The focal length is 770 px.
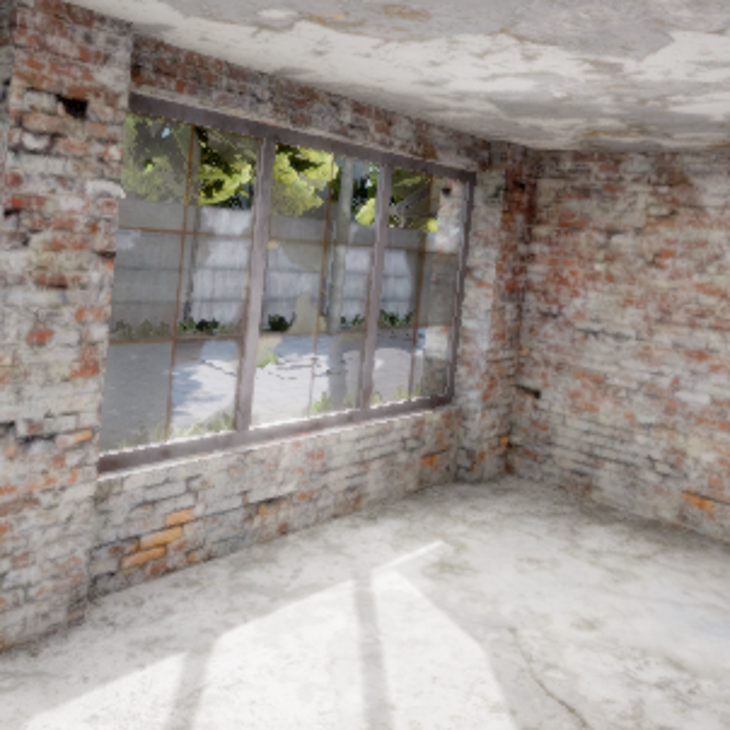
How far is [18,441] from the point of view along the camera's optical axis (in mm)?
3894

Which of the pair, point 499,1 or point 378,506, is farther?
point 378,506

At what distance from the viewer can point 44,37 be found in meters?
3.54

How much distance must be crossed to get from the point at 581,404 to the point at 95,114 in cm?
508

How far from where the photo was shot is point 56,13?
3.55m

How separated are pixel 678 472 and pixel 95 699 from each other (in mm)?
4938

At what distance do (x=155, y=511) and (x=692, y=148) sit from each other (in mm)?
4971

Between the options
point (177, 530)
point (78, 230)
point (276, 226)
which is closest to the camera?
point (78, 230)

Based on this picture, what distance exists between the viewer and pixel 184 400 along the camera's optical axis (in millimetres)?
14764

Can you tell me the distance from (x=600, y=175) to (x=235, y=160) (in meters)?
18.5

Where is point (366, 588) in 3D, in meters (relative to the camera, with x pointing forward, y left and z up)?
(5.12, -0.02, -1.38)

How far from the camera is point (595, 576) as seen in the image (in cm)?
562

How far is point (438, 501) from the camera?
6.85 meters

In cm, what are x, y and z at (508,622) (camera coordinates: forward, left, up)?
(485, -87, -151)

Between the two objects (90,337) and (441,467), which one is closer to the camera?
(90,337)

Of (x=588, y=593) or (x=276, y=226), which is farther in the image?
(x=276, y=226)

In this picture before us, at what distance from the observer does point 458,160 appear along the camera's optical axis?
6617mm

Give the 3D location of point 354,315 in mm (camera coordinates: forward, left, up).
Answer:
(28736, 360, 2005)

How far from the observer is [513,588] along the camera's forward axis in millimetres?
5312

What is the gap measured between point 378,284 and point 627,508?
3.06 m

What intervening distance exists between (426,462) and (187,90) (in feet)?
13.0

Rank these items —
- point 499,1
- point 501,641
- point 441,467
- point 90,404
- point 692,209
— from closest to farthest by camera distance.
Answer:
point 499,1 < point 90,404 < point 501,641 < point 692,209 < point 441,467

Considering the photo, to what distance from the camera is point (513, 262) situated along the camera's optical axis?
726 cm
